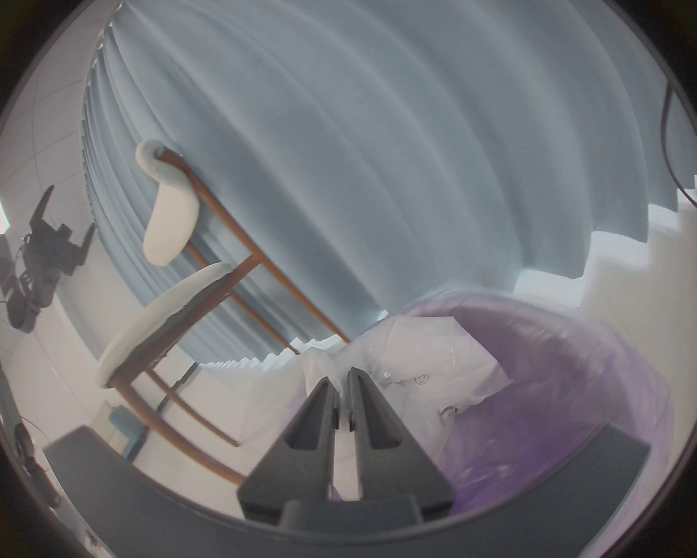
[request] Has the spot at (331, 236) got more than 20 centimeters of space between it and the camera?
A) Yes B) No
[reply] A)
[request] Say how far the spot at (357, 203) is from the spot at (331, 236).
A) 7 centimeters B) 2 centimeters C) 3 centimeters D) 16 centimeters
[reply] A)
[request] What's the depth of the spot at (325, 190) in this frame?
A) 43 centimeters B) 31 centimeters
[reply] B)
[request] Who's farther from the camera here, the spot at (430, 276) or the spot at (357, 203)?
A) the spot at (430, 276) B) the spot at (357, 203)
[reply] A)
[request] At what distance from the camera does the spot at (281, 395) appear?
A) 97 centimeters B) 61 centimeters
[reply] B)
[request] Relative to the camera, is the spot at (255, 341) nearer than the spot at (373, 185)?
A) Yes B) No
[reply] B)
